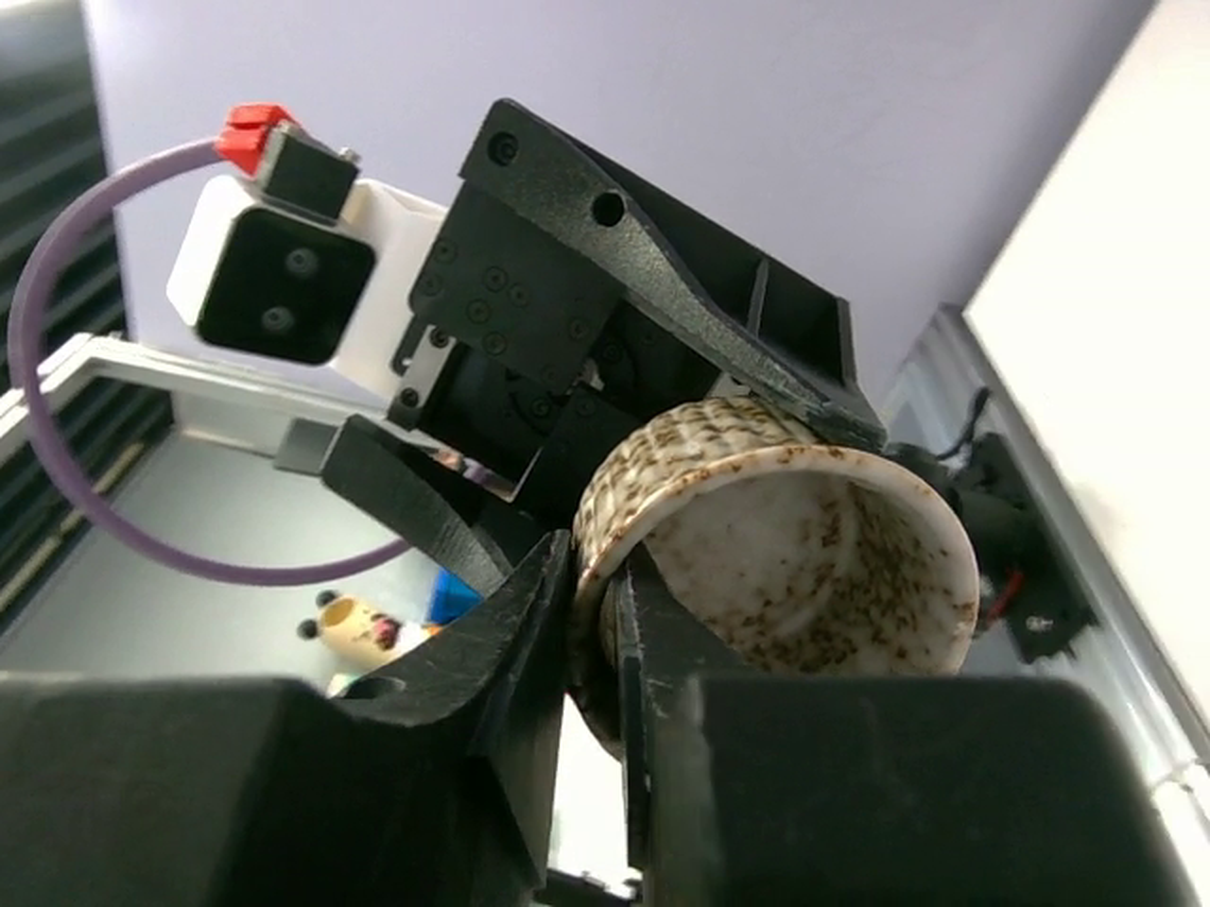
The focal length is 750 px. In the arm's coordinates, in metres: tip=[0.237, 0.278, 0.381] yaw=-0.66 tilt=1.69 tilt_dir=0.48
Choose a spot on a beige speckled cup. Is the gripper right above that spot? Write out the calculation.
Beige speckled cup: at (813, 552)
Spot straight below the gripper: (864, 605)
Error right in the image ≈ 0.004 m
Error up in the image ≈ 0.011 m
Image right, in the arm's axes = (cos(yaw), sin(yaw)) = (cos(-0.66), sin(-0.66)) = (0.790, -0.613)
Image up, in the arm's axes = (-sin(yaw), cos(yaw)) = (0.613, 0.790)
Move = error right * image right + error up * image up = 0.004 * (0.790, -0.613) + 0.011 * (0.613, 0.790) = (0.010, 0.006) m
New position = tip + move = (0.237, 0.278) + (0.010, 0.006) = (0.247, 0.284) m
Distance to move = sqrt(0.010^2 + 0.006^2) = 0.012 m
Lined up (within 0.02 m)? 0.012 < 0.02, so yes
